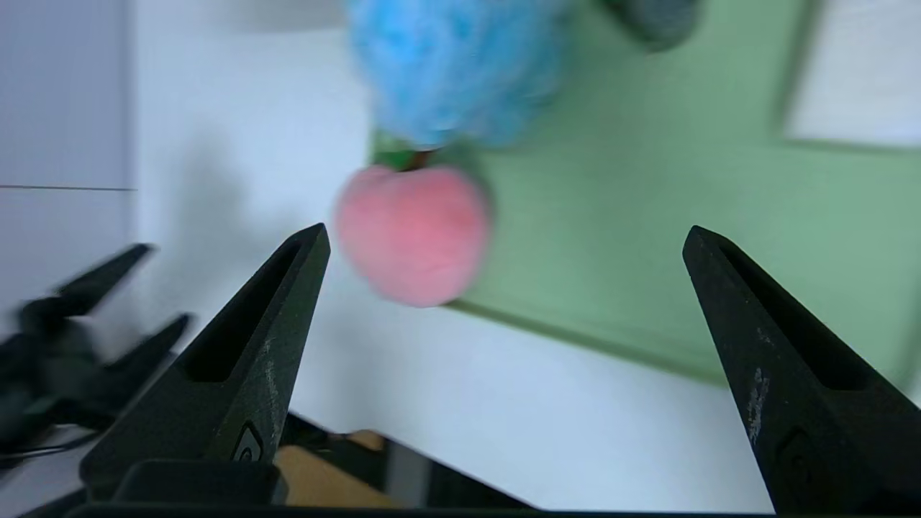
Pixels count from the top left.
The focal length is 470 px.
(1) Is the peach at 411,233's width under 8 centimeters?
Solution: No
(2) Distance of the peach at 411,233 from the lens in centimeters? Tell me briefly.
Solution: Looks like 30.4 centimeters.
